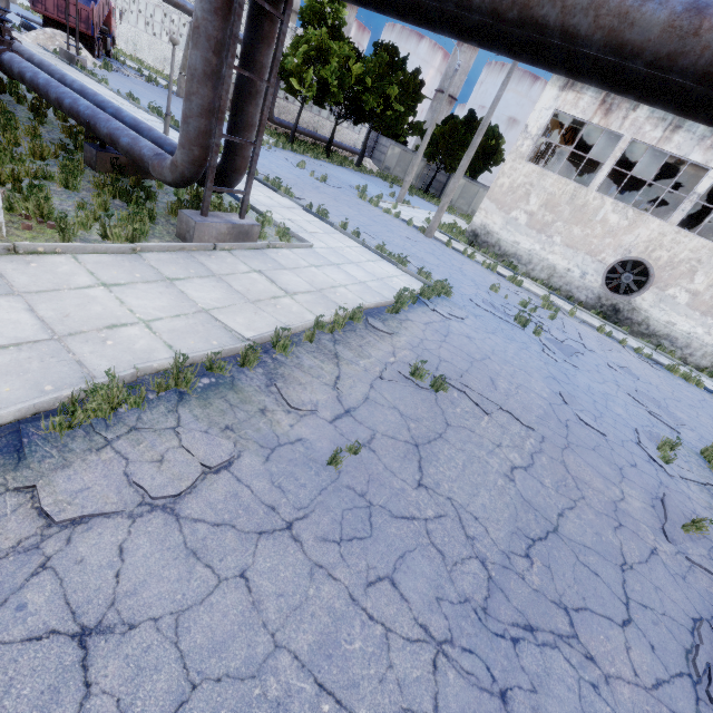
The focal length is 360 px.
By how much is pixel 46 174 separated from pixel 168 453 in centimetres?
748

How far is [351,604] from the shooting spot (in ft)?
10.2

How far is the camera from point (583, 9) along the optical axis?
3.48 metres

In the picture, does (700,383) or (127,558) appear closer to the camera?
(127,558)

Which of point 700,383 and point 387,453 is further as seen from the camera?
point 700,383

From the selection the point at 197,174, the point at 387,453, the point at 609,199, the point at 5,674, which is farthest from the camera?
the point at 609,199

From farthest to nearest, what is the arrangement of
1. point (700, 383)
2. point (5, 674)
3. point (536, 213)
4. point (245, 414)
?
point (536, 213)
point (700, 383)
point (245, 414)
point (5, 674)

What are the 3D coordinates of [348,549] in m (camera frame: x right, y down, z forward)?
(-0.08, 1.90, 3.51)

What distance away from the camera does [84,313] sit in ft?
15.4

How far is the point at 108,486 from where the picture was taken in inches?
122

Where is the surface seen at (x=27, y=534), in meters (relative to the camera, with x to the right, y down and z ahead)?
(-2.44, 1.32, 2.64)

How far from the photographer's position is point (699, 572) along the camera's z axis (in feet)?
17.6

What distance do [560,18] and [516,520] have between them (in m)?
5.72

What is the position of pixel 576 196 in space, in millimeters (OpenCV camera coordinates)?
(11987, -8709, 19422)

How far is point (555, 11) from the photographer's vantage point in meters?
3.61

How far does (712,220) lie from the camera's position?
89.9ft

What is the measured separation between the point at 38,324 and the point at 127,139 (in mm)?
5783

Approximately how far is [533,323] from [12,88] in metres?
18.6

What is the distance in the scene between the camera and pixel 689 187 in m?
29.9

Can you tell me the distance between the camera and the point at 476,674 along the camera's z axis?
3.05 m

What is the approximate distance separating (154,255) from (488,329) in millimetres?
8899

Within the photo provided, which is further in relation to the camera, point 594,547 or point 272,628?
point 594,547

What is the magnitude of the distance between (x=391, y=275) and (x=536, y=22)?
25.3 ft
